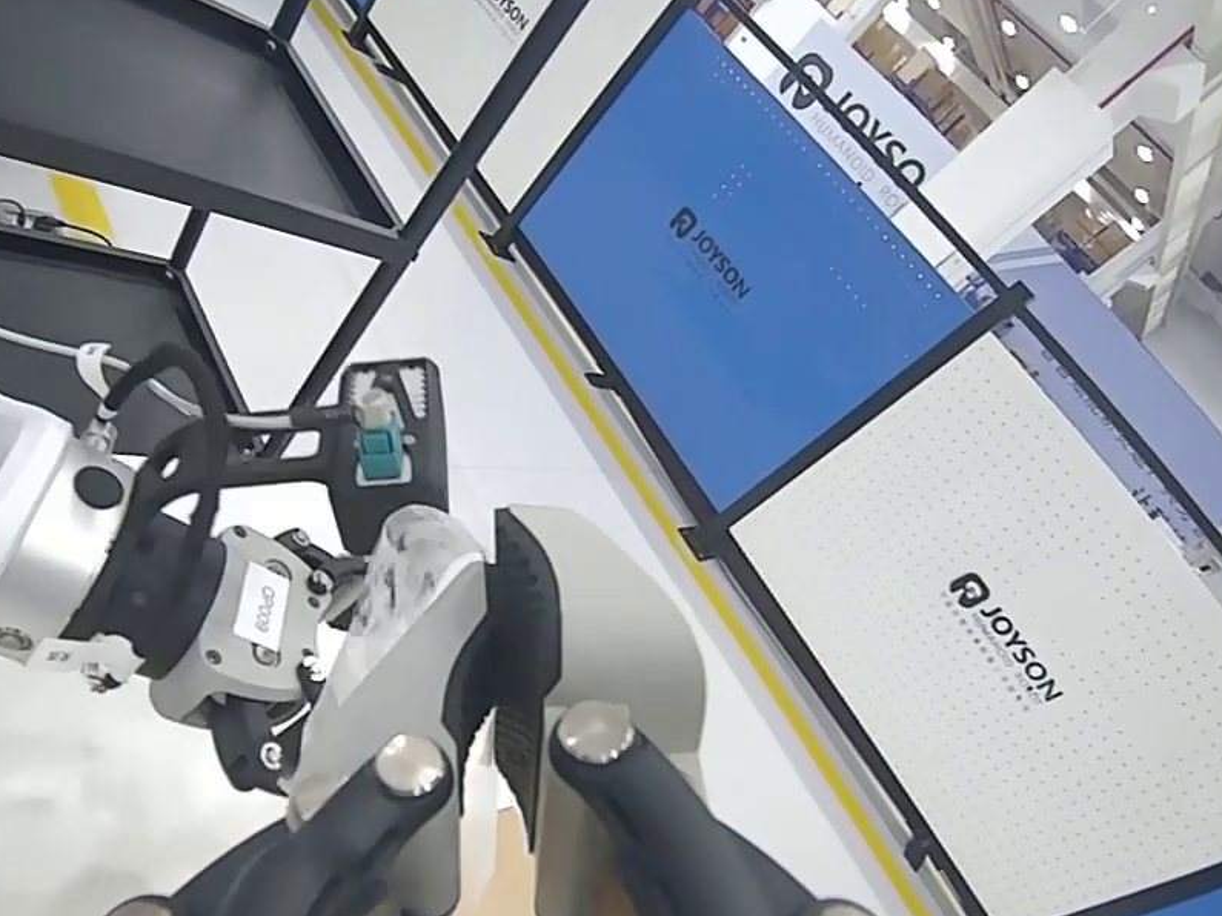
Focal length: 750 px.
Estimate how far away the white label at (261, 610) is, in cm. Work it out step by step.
True size ≈ 2.9 cm
Opposite edges: (255, 643), (270, 570)
Size in the image = √((270 - 255)² + (643 - 570)²) = 75 px
Distance from the camera = focal length × true size / size in the image = 750 × 2.9 / 75 = 29.0 cm
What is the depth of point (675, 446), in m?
2.584
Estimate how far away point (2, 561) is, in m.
0.218
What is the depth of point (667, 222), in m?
2.508
